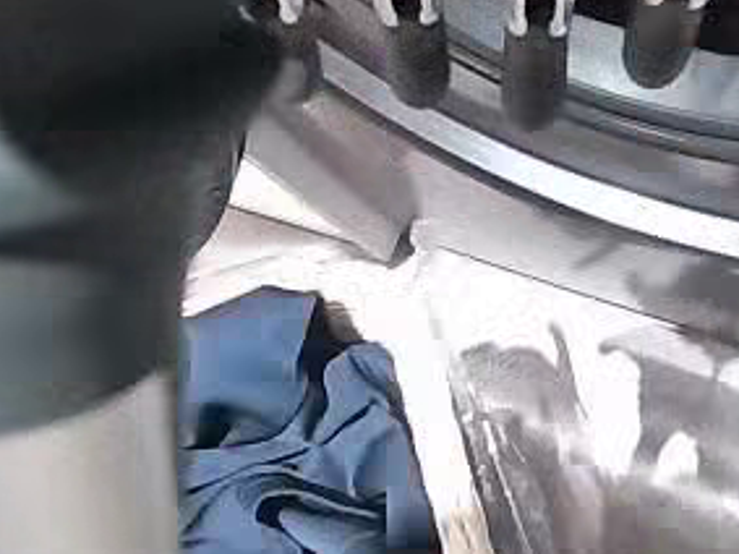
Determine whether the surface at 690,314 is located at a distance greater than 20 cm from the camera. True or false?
True.
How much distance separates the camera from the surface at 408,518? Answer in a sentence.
Its depth is about 29.1 cm.
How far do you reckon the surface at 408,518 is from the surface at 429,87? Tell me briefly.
Estimated: 16.6 cm.
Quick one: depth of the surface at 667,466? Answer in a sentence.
It's about 57.8 cm away.
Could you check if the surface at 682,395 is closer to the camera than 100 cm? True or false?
True.
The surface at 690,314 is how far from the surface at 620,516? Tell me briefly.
Around 15.2 cm.
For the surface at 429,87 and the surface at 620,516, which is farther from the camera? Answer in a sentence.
That's the surface at 620,516.
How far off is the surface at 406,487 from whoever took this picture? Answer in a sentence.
The depth is 29.2 cm.
